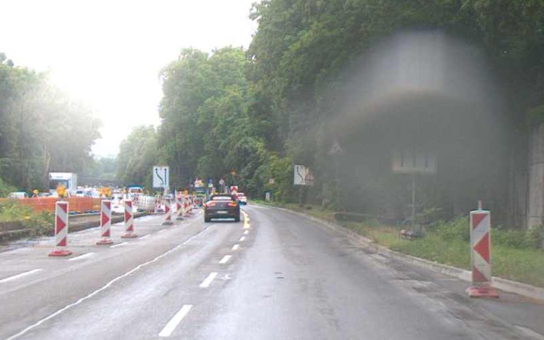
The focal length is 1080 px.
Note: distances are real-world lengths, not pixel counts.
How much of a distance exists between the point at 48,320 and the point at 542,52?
28.2 m

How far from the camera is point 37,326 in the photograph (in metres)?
12.6

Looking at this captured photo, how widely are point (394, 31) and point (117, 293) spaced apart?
2284 cm

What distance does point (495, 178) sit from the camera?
43.9m

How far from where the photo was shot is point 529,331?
12142 millimetres

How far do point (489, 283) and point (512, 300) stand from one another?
7.81 feet

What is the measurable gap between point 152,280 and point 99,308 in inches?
165

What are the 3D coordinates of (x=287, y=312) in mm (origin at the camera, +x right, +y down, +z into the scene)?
(202, 1751, 14022)

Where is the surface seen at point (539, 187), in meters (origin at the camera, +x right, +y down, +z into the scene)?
(7.90, 0.48, 31.67)

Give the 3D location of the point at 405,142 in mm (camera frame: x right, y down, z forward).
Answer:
(3681, -734, 29615)

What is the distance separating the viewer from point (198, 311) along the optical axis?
46.0ft

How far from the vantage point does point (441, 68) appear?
39.8m

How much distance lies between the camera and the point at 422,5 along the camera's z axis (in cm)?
3691

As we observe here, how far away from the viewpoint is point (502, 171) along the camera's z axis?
4331cm

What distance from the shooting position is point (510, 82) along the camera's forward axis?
4169 cm

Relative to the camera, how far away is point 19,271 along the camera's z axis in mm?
21625

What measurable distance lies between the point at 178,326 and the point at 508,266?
30.7 ft
